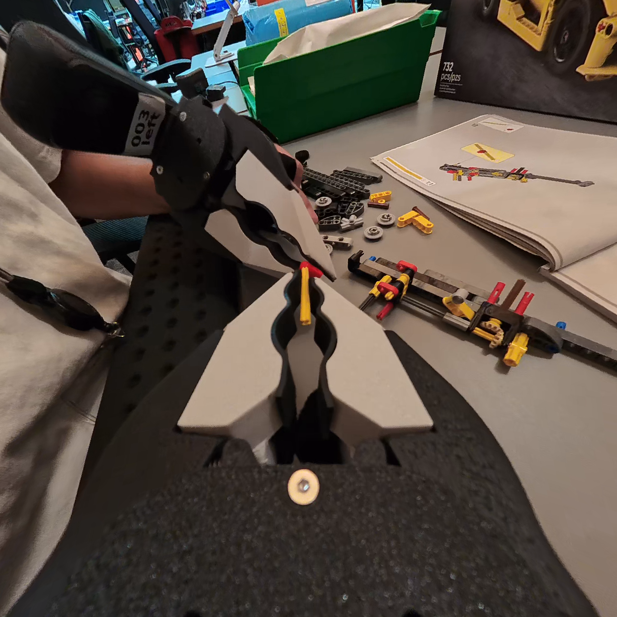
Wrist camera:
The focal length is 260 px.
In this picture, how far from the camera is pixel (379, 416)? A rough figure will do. 7 centimetres
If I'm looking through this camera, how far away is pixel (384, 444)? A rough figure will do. 6 centimetres
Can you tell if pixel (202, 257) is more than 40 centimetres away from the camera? Nope
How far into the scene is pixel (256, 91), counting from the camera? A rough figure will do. 37 centimetres
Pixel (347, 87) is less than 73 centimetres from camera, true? Yep
